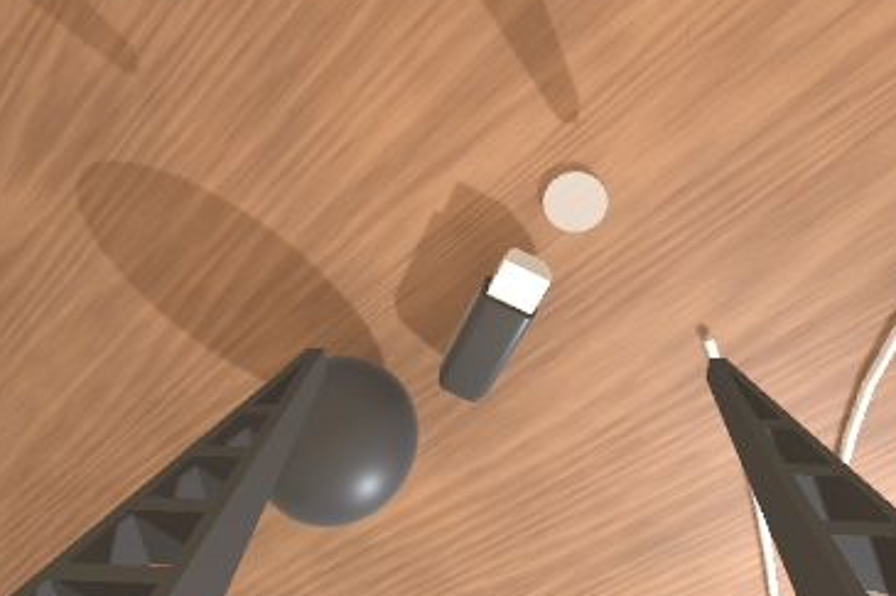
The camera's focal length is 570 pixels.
<question>Give the two-axis move, ignoring depth, that centers the gripper on the ball. Reply in plain English.</question>
<answer>The lateral and vertical move bringing the gripper in line with the ball is 5.0 centimetres left and 3.3 centimetres down.</answer>
<question>Project the fingertip-to-coin vector onto the approach axis: how long is it? Reply in plain English.</question>
<answer>The forward offset of the coin from the gripper's fingertips along the gripper's pointing direction is 4.2 centimetres.</answer>
<question>What is the two-direction offset between the gripper axis and point 300,182? Reply in plain English.</question>
<answer>You point straight at point 300,182 after moving 7.3 centimetres left and 3.5 centimetres up.</answer>
<question>In the gripper frame, how far must I translate up or down so I'm aligned with the coin? Reply in plain English.</question>
<answer>The up/down move of the end effector in its own frame that lines it up with the coin is 3.2 centimetres up.</answer>
<question>Distance between end-effector fingertips and the plug? Reply in plain English.</question>
<answer>The plug sits 3.0 centimetres from the gripper's fingertips.</answer>
<question>Is the coin left or right of the robot hand? Reply in plain English.</question>
<answer>Relative to my fingers, the coin is on my right.</answer>
<question>If we only count the gripper's forward direction, how far is point 300,182 from the fingertips? Reply in plain English.</question>
<answer>Only counting the approach direction, point 300,182 is forward of the fingertip plane by 5.1 centimetres.</answer>
